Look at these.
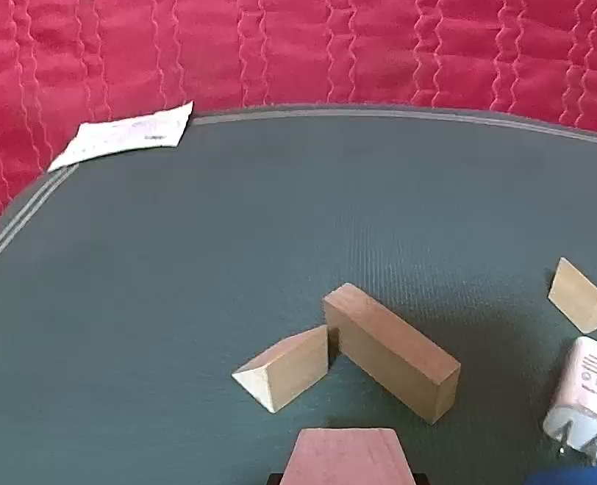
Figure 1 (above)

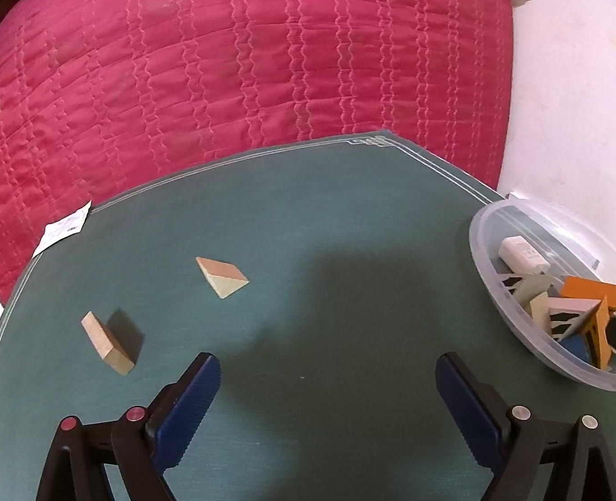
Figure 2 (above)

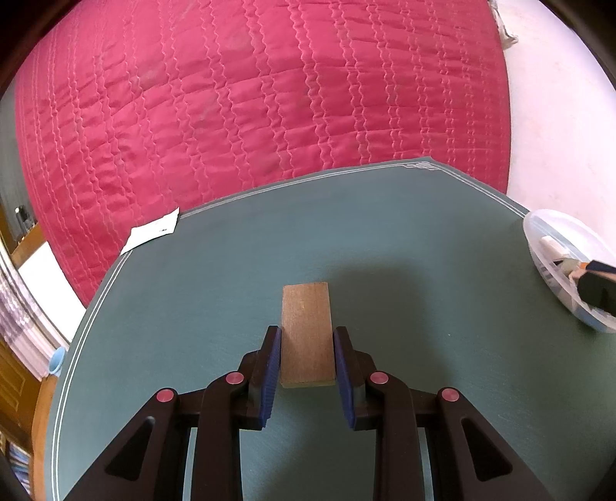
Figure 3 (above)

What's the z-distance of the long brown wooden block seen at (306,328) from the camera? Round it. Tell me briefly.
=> About 0.12 m.
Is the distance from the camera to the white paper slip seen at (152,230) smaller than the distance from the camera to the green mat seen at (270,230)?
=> No
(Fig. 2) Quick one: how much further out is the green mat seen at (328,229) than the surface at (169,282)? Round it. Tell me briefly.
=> My estimate is 0.04 m.
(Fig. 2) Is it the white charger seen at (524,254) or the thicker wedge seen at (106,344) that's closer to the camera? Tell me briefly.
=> The thicker wedge, by the look of it.
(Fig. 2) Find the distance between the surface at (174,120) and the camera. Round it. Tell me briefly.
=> 0.45 m from the camera.
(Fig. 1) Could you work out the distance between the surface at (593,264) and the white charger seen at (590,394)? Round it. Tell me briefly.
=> Straight line: 0.14 m.
